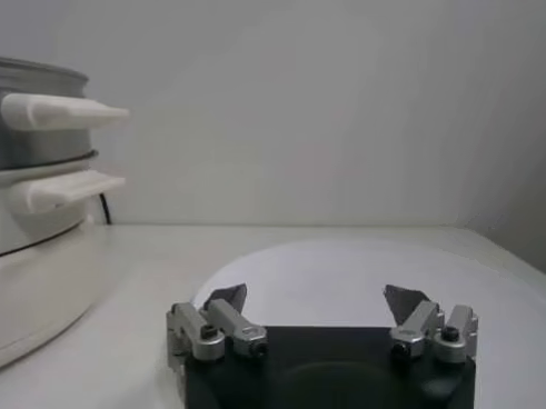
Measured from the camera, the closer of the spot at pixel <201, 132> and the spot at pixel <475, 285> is the spot at pixel <475, 285>.
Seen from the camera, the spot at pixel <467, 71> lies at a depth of 22.4 in.
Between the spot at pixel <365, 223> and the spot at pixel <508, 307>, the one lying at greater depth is the spot at pixel <365, 223>.
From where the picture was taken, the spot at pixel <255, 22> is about 22.2 in away.
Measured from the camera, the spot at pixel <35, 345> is 11.8 in away.
